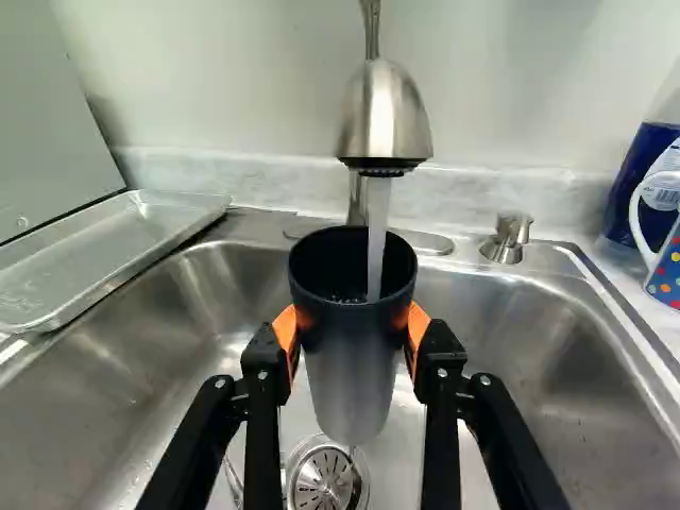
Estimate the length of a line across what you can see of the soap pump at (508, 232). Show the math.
Actual size ≈ 6.7 cm
Edge pixels: (497, 262), (516, 212)
Size in the image = √((516 − 497)² + (262 − 212)²) = 53 px
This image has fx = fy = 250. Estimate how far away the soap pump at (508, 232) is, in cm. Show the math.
Distance from the camera = focal length × actual size ÷ size in the image = 250 × 6.7 ÷ 53 = 31.6 cm
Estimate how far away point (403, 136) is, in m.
0.117
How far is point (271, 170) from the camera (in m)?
0.450
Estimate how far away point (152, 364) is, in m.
0.346
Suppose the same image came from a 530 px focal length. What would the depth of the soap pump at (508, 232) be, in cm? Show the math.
Distance from the camera = focal length × actual size ÷ size in the image = 530 × 6.7 ÷ 53 = 67.0 cm
